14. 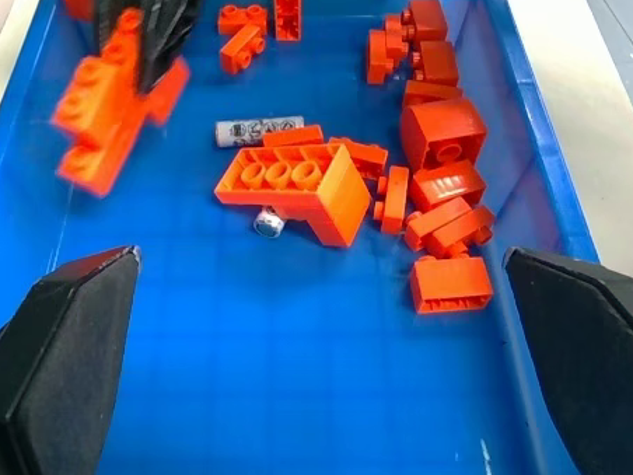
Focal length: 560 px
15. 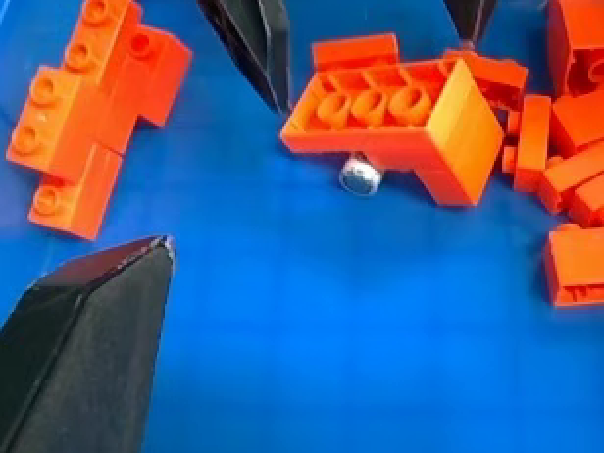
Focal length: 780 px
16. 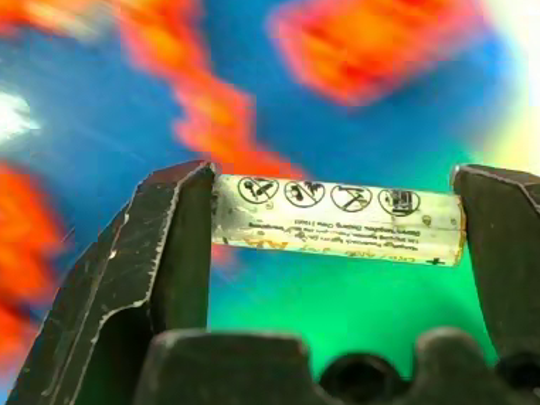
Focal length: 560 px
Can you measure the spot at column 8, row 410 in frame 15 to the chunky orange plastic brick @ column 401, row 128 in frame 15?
172 mm
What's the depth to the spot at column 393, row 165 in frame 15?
240 mm
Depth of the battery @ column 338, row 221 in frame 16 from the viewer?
104 mm
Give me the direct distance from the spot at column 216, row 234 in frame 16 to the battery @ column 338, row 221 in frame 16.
23 mm
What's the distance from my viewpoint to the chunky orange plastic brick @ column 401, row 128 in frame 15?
223 mm
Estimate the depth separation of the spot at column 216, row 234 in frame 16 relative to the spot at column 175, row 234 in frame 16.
31 mm
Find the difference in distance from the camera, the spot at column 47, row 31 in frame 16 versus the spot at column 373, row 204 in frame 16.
97 mm
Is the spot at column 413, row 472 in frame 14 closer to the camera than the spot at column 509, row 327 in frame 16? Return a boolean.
false
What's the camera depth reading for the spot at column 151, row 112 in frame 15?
273 mm
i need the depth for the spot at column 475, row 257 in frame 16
99 mm
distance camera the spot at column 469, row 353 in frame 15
226 mm
